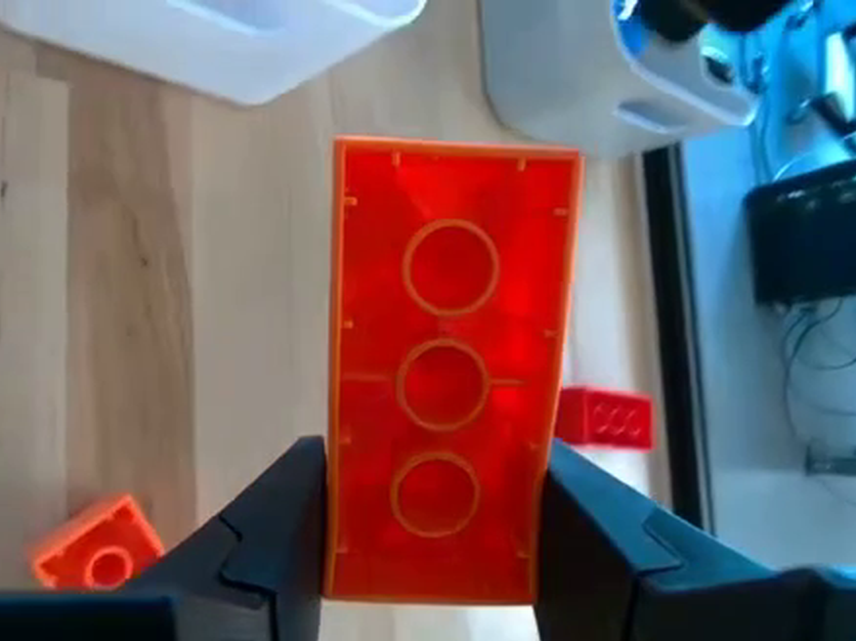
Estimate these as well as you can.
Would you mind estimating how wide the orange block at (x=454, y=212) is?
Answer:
It measures about 30 millimetres.
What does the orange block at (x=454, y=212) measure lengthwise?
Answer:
Somewhere around 62 millimetres.
